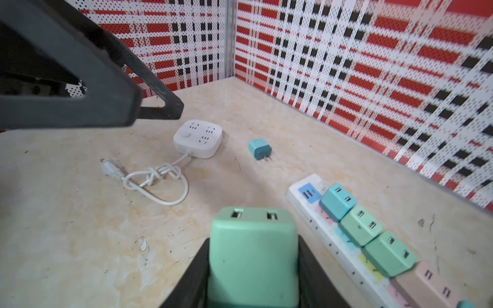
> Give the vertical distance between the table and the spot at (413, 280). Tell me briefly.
The spot at (413, 280) is 6.5 cm above the table.
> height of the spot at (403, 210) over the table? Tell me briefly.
Relative to the table, the height of the spot at (403, 210) is 0.0 cm.
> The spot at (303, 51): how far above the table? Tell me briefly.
Relative to the table, the height of the spot at (303, 51) is 16.1 cm.
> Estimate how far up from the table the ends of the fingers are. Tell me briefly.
The fingertips are 18.5 cm off the table.
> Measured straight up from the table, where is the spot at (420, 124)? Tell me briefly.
Measured up from the table, the spot at (420, 124) is at 9.2 cm.
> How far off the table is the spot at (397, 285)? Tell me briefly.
Relative to the table, the height of the spot at (397, 285) is 3.9 cm.
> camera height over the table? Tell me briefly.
The camera is 28.4 cm above the table.
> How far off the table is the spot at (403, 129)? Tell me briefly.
Relative to the table, the height of the spot at (403, 129) is 6.1 cm.
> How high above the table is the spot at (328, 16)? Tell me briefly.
The spot at (328, 16) is 25.8 cm above the table.
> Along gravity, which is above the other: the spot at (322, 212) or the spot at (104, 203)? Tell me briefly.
Of the spot at (322, 212) and the spot at (104, 203), the spot at (322, 212) is higher.
